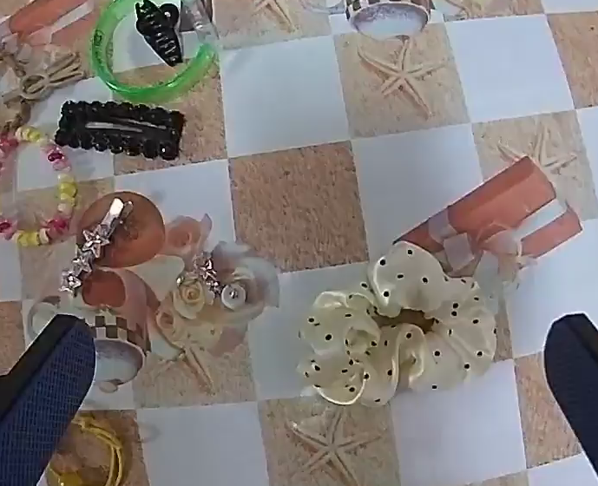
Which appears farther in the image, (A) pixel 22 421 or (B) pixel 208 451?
(B) pixel 208 451

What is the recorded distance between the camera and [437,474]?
0.837 ft

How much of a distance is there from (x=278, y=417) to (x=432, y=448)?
8.1cm

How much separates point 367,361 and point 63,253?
177 mm

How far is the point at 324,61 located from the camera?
11.22 inches

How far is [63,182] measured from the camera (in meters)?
0.28

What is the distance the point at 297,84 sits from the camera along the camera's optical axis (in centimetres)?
28.5

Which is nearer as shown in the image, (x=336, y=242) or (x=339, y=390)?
(x=339, y=390)

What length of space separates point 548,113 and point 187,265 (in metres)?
0.22

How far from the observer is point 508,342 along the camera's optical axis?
26.1 cm

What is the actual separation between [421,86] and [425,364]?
0.15 meters

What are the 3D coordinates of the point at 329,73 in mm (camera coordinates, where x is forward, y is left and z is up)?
(284, -17, 93)

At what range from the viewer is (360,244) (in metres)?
0.27

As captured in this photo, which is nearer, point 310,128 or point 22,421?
point 22,421

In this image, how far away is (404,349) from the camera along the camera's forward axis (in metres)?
0.24

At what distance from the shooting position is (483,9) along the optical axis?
28.2 cm

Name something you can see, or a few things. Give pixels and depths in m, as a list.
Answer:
- cream polka-dot scrunchie (402,327): 0.238 m

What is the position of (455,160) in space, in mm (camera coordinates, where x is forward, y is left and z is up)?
(273, -83, 42)
